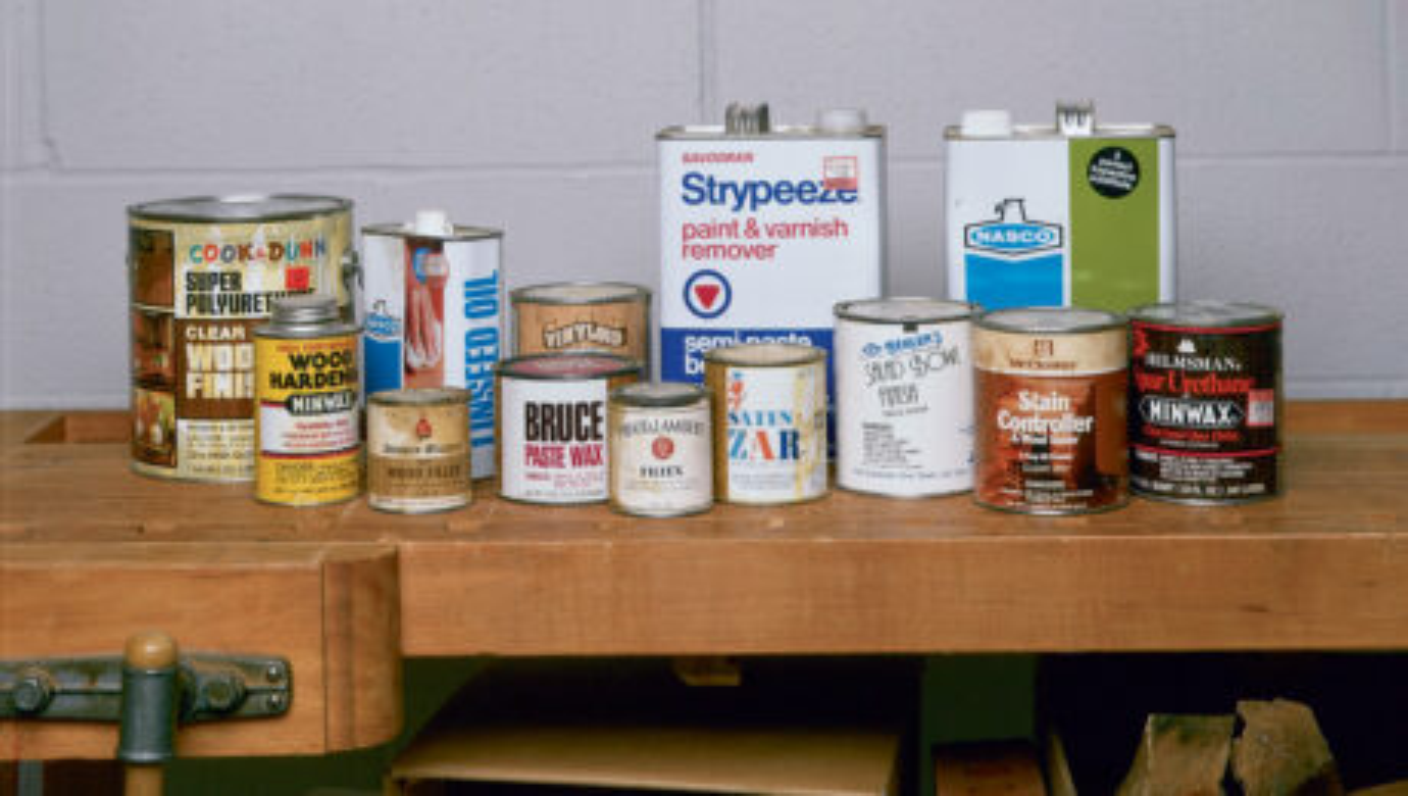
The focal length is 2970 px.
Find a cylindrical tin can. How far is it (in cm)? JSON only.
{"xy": [218, 316], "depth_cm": 220.5}
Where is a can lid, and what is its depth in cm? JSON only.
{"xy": [1051, 319], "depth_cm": 211.3}
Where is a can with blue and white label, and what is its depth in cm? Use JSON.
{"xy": [436, 316], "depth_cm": 220.9}
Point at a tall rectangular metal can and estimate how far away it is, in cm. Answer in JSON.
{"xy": [766, 231], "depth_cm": 221.0}
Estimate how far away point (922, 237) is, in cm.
265.2
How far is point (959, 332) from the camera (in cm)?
213.2
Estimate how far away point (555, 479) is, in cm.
215.0
